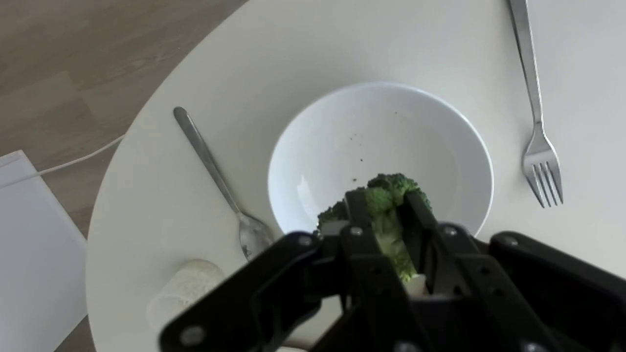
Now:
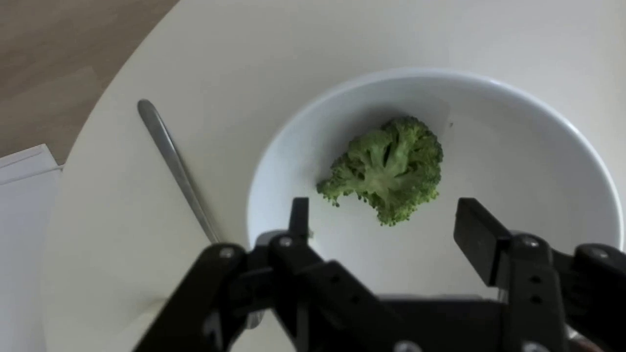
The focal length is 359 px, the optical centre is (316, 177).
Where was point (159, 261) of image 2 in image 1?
[189, 229]
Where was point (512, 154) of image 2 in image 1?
[434, 130]
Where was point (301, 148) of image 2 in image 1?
[300, 134]
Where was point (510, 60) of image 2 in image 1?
[430, 70]
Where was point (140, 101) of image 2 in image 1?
[175, 108]
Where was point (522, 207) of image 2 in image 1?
[444, 163]
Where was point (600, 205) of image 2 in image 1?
[480, 156]
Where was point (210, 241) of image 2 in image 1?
[231, 209]
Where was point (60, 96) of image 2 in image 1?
[36, 101]
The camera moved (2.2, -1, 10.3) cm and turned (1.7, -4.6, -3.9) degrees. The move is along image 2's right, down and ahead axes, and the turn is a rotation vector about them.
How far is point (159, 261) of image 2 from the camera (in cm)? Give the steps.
In image 1: (189, 229)
Lens distortion: small
Without the rotation = (189, 229) rotated by (-1.7, 4.6, 3.9) degrees = (217, 231)
Parallax in x = 217 - 159 = 58 px
Pixels from centre = 217 - 316 = -99 px
Depth = (focal length * move right - pixels from centre * move ahead) / parallax = (359 * 2.2 - (-99) * 10.3) / 58 = (789.8 - (-1019.7)) / 58 = 1809.5 / 58 = 31.2 cm
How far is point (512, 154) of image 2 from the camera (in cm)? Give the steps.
In image 1: (434, 130)
Lens distortion: small
Without the rotation = (434, 130) rotated by (-1.7, 4.6, 3.9) degrees = (469, 149)
Parallax in x = 469 - 512 = -43 px
Pixels from centre = 469 - 316 = 153 px
Depth = (focal length * move right - pixels from centre * move ahead) / parallax = (359 * 2.2 - 153 * 10.3) / (-43) = (789.8 - 1575.9) / (-43) = -786.1 / (-43) = 18.3 cm
